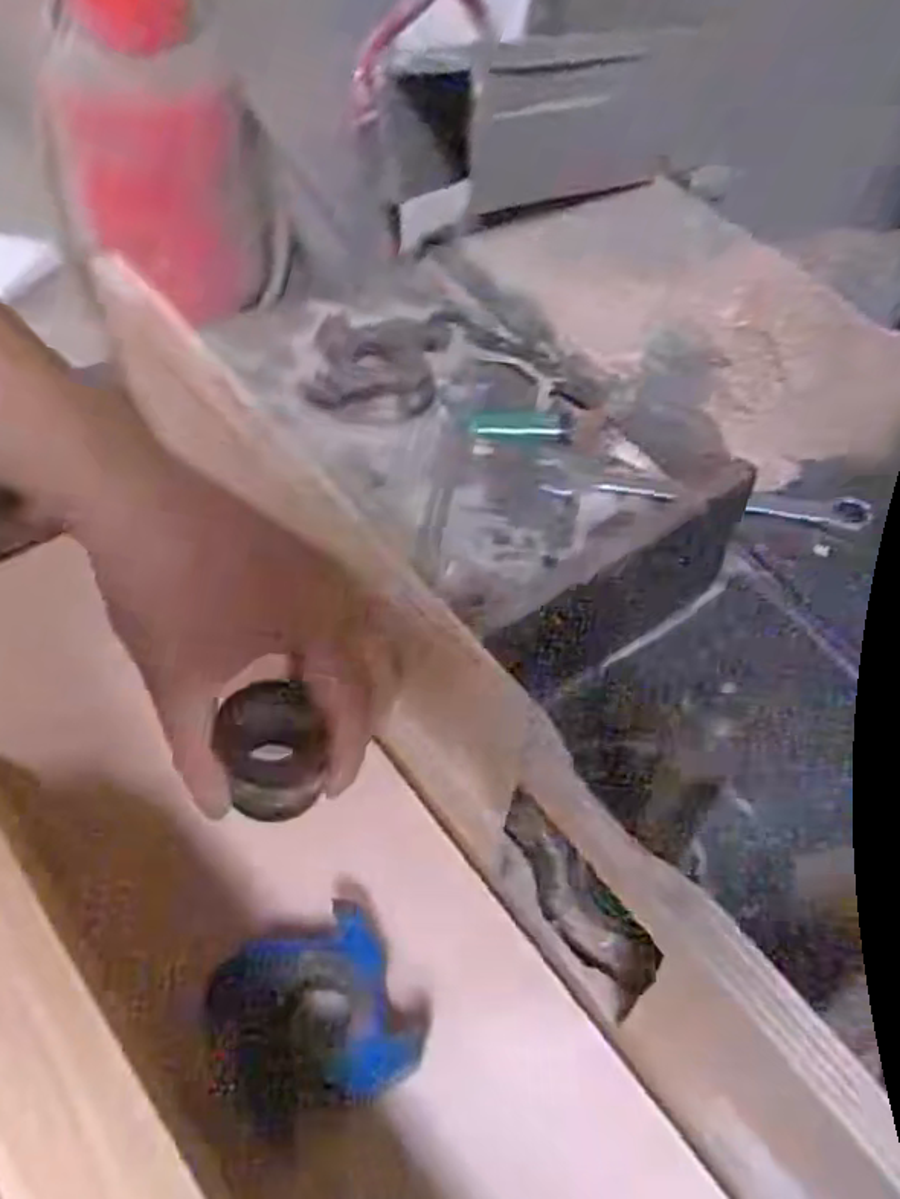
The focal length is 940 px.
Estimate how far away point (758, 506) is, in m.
0.63
